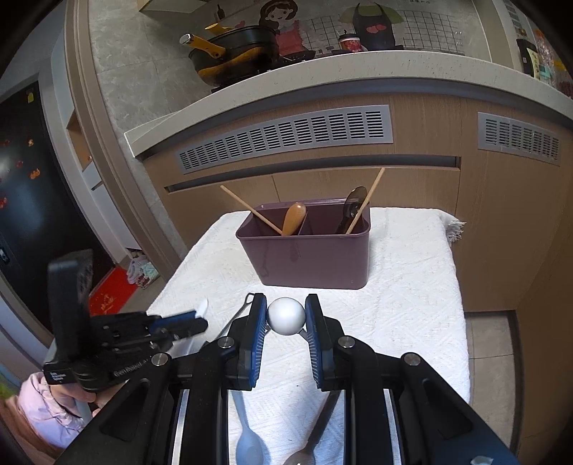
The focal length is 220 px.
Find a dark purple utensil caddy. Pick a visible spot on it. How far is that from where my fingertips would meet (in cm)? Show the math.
Where the fingertips would meet: pixel (287, 303), depth ~ 12.9 cm
Dark purple utensil caddy: pixel (321, 259), depth ~ 29.1 cm
Ahead = object depth - fingertip depth = 29.1 - 12.9 = 16.2 cm
Right of the fingertips ~ 4.7 cm
Down from the fingertips ~ -1.5 cm
Straight-line distance = sqrt(ahead**2 + right**2 + down**2) = sqrt(16.2**2 + 4.7**2 + (-1.5)**2) = 16.9 cm
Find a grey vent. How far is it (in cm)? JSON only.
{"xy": [353, 125], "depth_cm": 37.4}
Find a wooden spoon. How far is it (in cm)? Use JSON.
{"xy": [297, 212], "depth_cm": 32.9}
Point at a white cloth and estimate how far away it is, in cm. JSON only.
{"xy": [408, 306], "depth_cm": 26.1}
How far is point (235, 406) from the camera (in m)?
0.213
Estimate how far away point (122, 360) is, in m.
0.118
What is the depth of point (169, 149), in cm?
57.3
